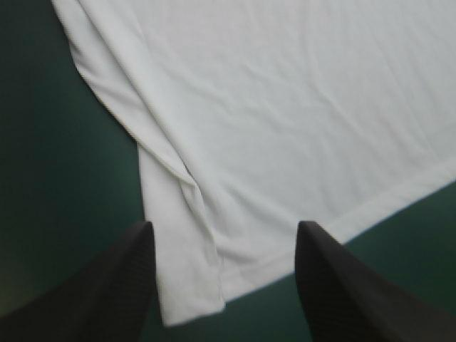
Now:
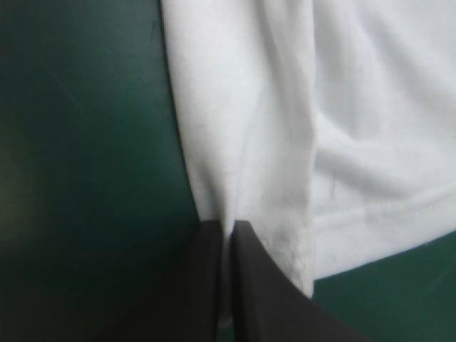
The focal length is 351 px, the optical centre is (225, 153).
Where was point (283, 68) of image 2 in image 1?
[193, 216]
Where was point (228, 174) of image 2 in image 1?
[174, 263]
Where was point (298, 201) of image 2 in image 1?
[206, 272]
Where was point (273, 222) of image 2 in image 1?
[196, 283]
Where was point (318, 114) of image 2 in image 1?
[211, 233]
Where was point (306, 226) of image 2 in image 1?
[211, 283]
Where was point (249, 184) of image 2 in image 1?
[184, 267]
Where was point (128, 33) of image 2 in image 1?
[131, 213]
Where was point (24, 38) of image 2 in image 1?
[93, 221]
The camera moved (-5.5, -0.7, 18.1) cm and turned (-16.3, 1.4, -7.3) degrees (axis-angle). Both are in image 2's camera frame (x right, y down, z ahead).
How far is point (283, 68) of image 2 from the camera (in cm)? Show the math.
Match in image 1: (193, 216)
Lens distortion: small
Corrected for the turn = (193, 216) rotated by (16.3, -1.4, 7.3) degrees = (183, 111)
Disparity in x = 183 - 283 = -100 px
Pixels from centre = 183 - 225 = -42 px
Depth = (focal length × move right - pixels from centre × move ahead) / disparity = (351 × (-5.5) - (-42) × 18.1) / (-100) = (-1930.5 - (-760.2)) / (-100) = -1170.3 / (-100) = 11.7 cm
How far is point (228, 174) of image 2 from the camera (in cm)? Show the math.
Match in image 1: (174, 263)
Lens distortion: small
Corrected for the turn = (174, 263) rotated by (16.3, -1.4, 7.3) degrees = (161, 153)
Disparity in x = 161 - 228 = -67 px
Pixels from centre = 161 - 225 = -64 px
Depth = (focal length × move right - pixels from centre × move ahead) / disparity = (351 × (-5.5) - (-64) × 18.1) / (-67) = (-1930.5 - (-1158.4)) / (-67) = -772.1 / (-67) = 11.5 cm
